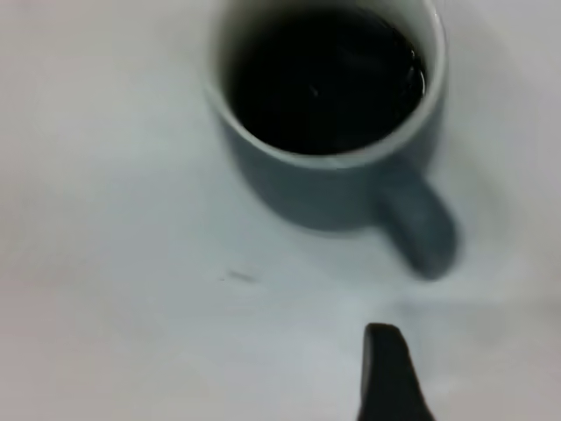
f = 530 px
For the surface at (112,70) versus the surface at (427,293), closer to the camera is the surface at (427,293).
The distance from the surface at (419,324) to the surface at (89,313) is 6.7 inches.
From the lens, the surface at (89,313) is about 11.2 inches away.
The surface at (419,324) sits 10.3 inches from the camera.
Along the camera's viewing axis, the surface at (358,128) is 11.2 inches out.
